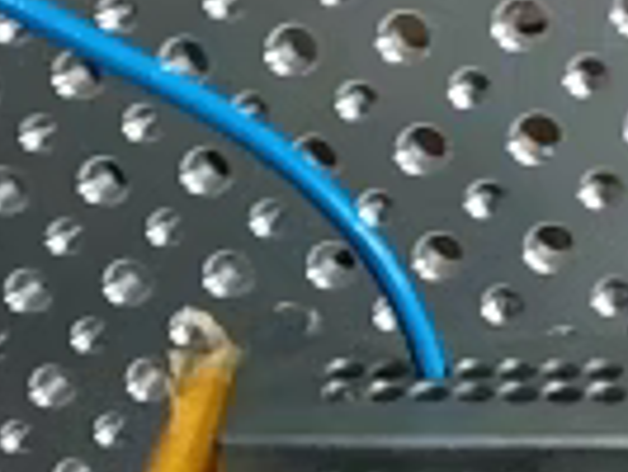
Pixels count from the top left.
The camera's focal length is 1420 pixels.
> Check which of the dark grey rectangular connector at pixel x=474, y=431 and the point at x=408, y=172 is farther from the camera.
the point at x=408, y=172
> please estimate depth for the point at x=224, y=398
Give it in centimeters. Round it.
14 cm
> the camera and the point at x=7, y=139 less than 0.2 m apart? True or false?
false
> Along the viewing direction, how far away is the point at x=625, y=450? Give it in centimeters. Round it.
12 cm
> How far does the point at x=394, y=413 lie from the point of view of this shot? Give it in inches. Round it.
5 in
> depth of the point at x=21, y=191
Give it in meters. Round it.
0.27 m
